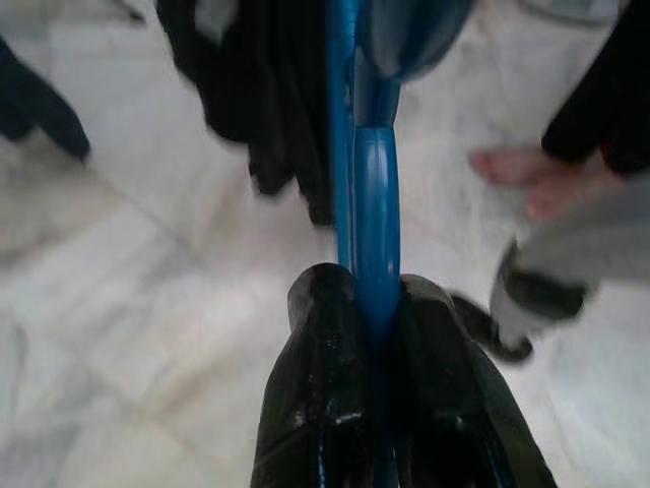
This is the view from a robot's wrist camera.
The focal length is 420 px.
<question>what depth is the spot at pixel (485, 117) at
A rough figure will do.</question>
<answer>about 93 cm</answer>
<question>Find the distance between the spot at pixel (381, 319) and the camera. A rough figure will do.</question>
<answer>about 8 cm</answer>
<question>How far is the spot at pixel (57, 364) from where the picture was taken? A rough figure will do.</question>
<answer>about 74 cm</answer>
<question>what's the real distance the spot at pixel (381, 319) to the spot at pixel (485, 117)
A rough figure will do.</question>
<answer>about 97 cm</answer>
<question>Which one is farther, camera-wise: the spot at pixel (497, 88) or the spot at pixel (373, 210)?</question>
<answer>the spot at pixel (497, 88)</answer>
